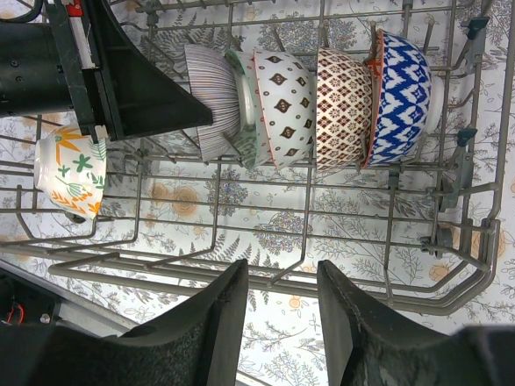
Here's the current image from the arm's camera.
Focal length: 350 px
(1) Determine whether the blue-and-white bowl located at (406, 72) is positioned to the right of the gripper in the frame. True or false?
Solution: true
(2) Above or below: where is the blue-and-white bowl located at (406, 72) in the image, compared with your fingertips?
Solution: above
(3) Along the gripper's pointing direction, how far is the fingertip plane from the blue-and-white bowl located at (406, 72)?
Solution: 16.1 cm
